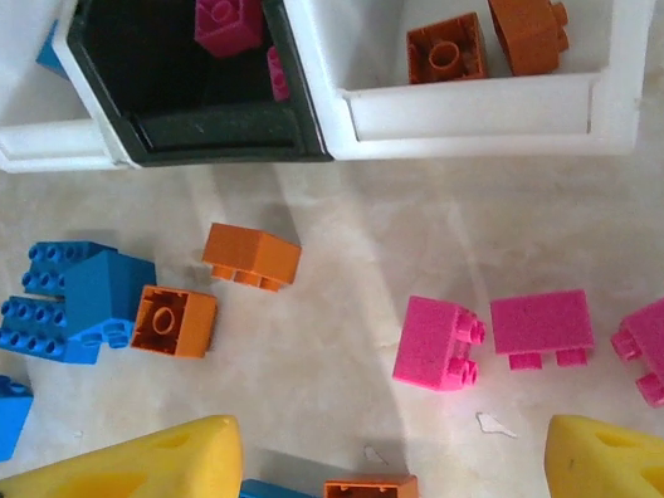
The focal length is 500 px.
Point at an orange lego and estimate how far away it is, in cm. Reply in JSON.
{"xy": [247, 255], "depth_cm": 21.7}
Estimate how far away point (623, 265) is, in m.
0.19
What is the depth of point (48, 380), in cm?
29.3
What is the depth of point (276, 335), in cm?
24.0
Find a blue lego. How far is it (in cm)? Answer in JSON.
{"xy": [9, 396], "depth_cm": 28.1}
